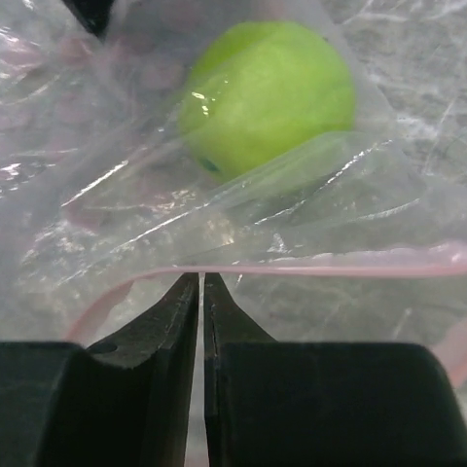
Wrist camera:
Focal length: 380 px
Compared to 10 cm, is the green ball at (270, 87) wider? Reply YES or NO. NO.
